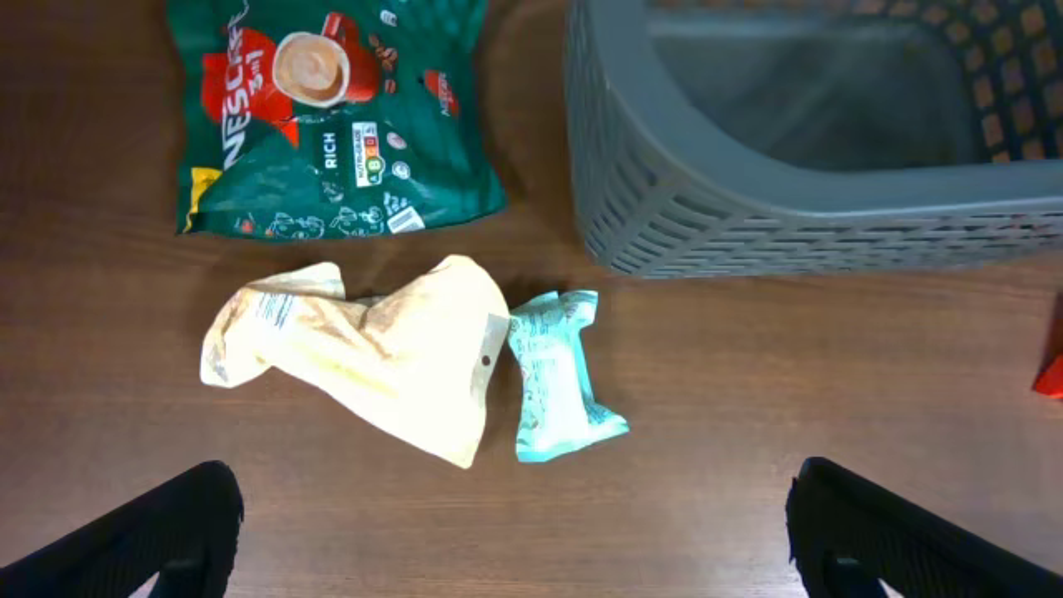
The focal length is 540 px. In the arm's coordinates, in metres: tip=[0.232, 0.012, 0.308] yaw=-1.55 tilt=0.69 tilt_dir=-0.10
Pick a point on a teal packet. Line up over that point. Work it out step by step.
Teal packet: at (567, 422)
Spot straight below the gripper: (490, 440)
Error right in the picture ≈ 0.052 m
Error up in the picture ≈ 0.013 m
Picture right, in the arm's axes = (cos(yaw), sin(yaw)) = (cos(-1.55), sin(-1.55)) = (0.021, -1.000)
Picture up, in the arm's axes = (-sin(yaw), cos(yaw)) = (1.000, 0.021)
Move = error right × picture right + error up × picture up = 0.052 × (0.021, -1.000) + 0.013 × (1.000, 0.021) = (0.014, -0.052) m
Target = tip + move = (0.232, 0.012) + (0.014, -0.052) = (0.246, -0.040) m
Distance to move = √(0.014² + (-0.052)²) = 0.054 m
Already lined up (within 0.02 m)? 0.054 ≥ 0.02, so no
